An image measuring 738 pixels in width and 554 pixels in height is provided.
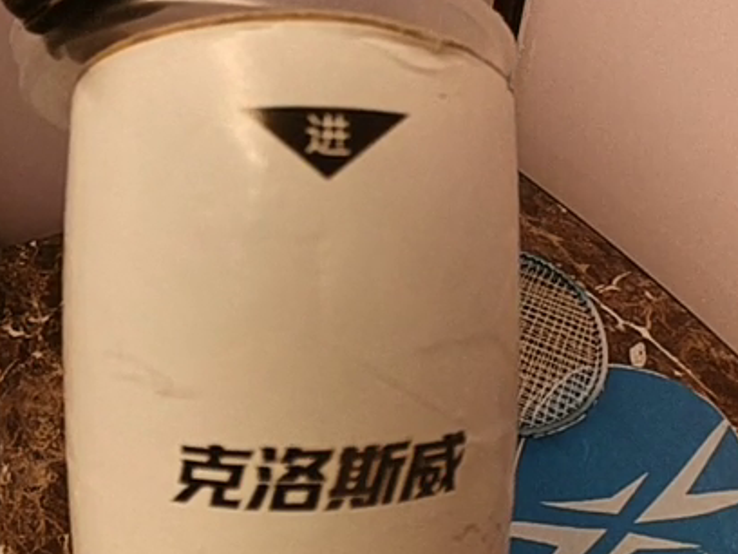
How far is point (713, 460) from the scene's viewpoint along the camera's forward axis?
0.431m

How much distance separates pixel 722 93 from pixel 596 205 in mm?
226

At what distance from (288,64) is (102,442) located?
41 mm

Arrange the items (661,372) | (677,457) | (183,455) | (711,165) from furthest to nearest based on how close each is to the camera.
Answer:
(711,165), (661,372), (677,457), (183,455)

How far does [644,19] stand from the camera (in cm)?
61.6

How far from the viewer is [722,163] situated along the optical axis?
581mm

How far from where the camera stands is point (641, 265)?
2.294ft

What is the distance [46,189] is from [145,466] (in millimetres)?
627

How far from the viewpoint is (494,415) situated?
0.063 meters

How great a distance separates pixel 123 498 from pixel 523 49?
2.740ft

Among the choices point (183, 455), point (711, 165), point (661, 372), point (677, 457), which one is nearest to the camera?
point (183, 455)

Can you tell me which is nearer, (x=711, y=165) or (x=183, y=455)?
(x=183, y=455)

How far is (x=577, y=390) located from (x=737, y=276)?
27.2 centimetres

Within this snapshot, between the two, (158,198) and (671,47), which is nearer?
(158,198)

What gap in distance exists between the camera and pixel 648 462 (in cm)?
43.6

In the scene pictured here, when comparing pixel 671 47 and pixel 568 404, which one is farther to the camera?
pixel 671 47

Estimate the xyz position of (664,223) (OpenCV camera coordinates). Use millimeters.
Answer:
(341, -62, 660)

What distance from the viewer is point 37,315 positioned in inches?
18.75

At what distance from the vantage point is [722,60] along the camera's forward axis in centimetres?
55.0

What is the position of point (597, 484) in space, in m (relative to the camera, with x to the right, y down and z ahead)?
(0.170, 0.147, 0.416)

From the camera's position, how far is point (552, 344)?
51.9 centimetres

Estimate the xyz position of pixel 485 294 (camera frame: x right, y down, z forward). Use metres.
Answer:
(0.012, 0.002, 0.062)

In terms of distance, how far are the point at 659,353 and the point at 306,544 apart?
1.919 feet
